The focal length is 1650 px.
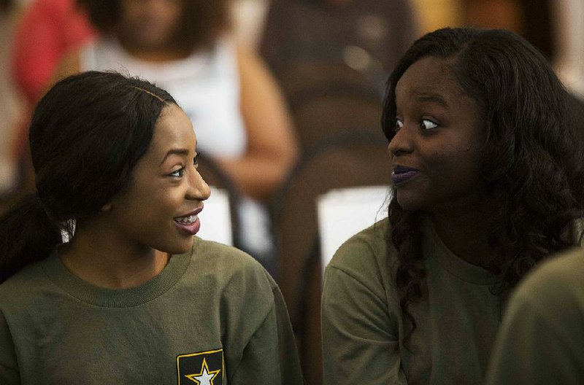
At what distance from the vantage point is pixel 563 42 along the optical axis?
267 inches

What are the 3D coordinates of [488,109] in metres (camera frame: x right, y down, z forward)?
(0.36, -0.15, 3.02)

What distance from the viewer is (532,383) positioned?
5.66 ft

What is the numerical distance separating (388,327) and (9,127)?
2763 millimetres

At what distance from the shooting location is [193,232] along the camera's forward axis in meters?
2.98

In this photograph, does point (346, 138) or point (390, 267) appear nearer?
point (390, 267)

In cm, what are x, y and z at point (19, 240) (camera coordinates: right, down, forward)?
(-52, 9, 313)

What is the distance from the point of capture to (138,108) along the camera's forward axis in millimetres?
2945

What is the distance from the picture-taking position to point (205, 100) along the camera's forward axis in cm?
588

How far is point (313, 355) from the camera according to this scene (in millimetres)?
5770

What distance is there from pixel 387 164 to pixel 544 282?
468cm

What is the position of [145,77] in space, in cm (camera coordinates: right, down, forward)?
(-52, -40, 580)

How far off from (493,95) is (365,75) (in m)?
3.37

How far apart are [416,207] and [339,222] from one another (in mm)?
3103

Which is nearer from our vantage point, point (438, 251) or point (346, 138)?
point (438, 251)

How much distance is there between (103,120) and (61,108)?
92 mm

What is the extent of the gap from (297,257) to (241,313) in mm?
2907

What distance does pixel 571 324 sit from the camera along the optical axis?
1.71 meters

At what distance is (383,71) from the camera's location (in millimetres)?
6395

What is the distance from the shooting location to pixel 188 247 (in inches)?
119

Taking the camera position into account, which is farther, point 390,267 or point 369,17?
point 369,17
